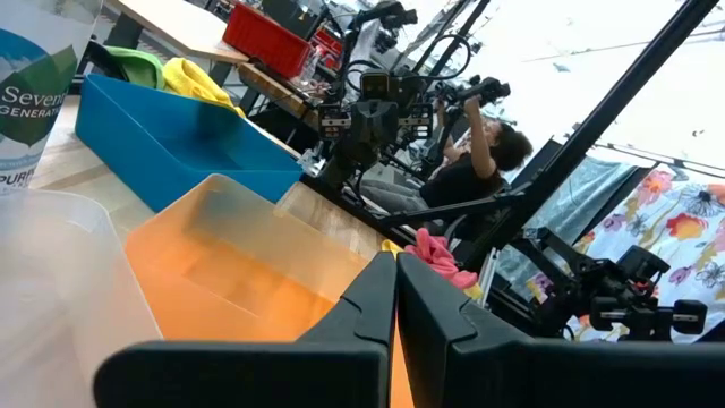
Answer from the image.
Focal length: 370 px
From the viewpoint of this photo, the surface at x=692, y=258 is 214.8 cm away.
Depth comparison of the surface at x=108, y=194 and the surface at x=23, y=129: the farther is the surface at x=108, y=194.
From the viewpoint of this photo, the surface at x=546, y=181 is 76.3 cm away.
